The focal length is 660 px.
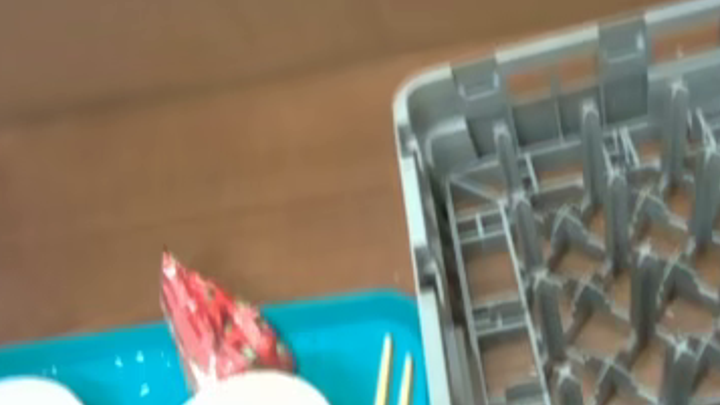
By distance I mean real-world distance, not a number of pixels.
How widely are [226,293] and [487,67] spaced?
0.231 meters

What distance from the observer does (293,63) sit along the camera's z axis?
643 mm

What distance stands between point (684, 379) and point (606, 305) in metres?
0.093

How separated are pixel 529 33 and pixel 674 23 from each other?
0.198m

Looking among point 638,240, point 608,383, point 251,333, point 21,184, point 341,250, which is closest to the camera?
point 608,383

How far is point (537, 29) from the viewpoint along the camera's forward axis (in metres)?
0.576

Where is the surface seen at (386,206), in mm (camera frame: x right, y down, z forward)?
(22, 4, 507)

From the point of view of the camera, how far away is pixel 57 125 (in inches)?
28.49

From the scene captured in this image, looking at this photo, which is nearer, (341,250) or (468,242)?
(468,242)

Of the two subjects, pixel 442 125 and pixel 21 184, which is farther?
pixel 21 184

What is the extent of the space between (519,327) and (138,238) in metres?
0.340

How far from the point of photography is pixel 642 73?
0.419m

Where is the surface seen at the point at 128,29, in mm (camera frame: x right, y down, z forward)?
(-206, -155, 633)

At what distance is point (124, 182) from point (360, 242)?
10.12 inches

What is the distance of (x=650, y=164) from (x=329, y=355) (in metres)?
0.251

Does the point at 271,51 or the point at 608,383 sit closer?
the point at 608,383

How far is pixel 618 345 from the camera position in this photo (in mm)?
370

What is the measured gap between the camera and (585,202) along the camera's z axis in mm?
427

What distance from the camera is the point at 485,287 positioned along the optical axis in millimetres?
428

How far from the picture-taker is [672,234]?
1.308 feet

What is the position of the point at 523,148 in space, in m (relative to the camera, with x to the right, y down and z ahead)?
(0.121, -0.040, 0.473)

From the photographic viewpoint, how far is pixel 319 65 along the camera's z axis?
2.104ft

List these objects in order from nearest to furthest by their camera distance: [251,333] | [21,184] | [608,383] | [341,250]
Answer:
[608,383] → [251,333] → [341,250] → [21,184]
